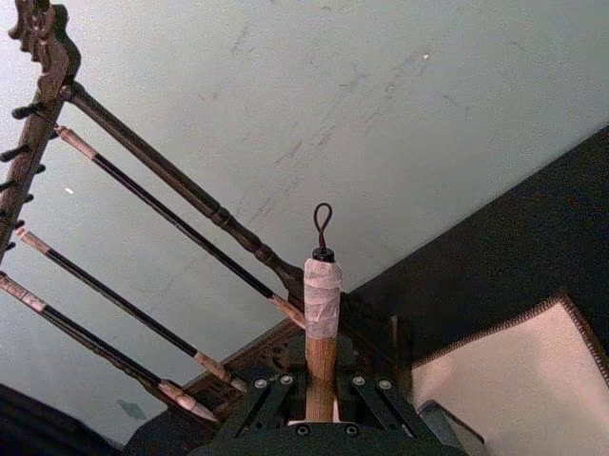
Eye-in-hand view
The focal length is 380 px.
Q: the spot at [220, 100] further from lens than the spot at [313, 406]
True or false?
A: true
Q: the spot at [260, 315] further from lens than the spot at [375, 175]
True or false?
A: true
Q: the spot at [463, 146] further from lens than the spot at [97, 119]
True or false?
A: true
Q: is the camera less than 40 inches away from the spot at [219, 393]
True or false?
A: true
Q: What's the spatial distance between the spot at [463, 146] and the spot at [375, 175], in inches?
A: 3.5
